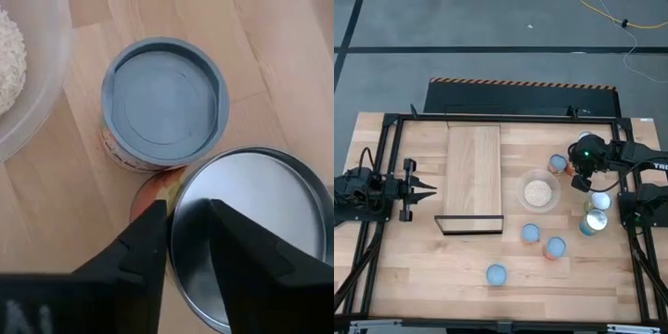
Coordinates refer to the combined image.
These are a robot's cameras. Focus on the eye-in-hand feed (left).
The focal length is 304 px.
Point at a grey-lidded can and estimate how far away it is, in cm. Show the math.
Pixel: (164, 102)
Opposite edges: (162, 37), (166, 169)
Apparent size = sqrt((166 - 162)^2 + (169 - 37)^2) = 132 px
True size ≈ 6.2 cm
Distance = focal length * true size / apparent size = 304 * 6.2 / 132 = 14.3 cm
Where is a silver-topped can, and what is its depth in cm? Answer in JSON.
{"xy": [269, 193], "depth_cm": 12.2}
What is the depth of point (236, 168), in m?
0.121
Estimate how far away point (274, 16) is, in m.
0.233
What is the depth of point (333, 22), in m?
0.247
